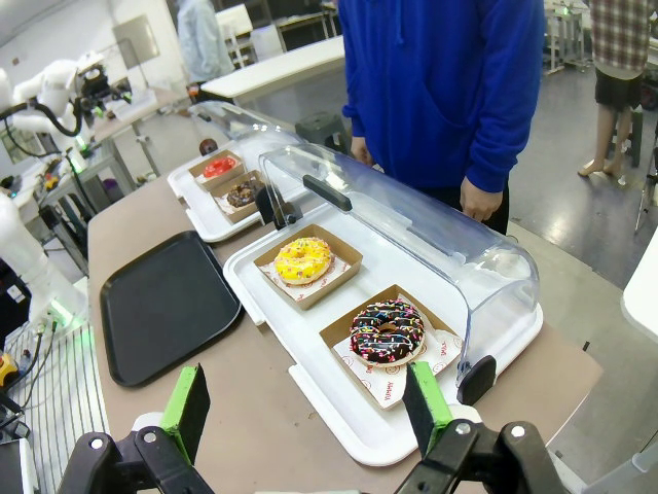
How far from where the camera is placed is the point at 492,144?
0.585 m

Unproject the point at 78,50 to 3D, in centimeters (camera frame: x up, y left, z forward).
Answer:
(268.5, 330.9, 356.3)

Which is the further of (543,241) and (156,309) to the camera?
(543,241)

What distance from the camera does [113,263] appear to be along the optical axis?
78.5 cm

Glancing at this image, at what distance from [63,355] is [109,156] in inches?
52.63

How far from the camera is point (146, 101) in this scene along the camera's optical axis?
2106 millimetres

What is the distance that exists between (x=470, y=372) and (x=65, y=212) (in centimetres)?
269.8

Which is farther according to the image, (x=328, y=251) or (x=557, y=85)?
(x=557, y=85)

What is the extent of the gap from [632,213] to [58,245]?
3660 millimetres

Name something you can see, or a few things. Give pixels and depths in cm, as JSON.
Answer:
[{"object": "shallow cardboard box", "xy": [349, 270], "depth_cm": 55.3}, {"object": "person", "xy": [442, 83], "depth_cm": 58.5}, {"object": "white tray", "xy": [309, 384], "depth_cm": 43.1}, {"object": "dark sprinkled donut", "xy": [388, 331], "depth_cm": 44.6}, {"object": "black tray", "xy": [166, 303], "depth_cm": 64.2}, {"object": "yellow donut", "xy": [303, 260], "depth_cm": 58.3}]

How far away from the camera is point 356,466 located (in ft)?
1.200

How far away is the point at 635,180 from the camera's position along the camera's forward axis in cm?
178.6

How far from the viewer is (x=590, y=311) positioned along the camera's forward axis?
49.68 inches

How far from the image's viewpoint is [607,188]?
5.887 feet

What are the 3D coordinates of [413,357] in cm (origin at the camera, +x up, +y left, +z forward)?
(-12.1, -9.9, 41.9)

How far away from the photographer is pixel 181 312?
613 mm

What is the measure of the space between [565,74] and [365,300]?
14.536ft

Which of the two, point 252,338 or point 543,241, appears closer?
point 252,338
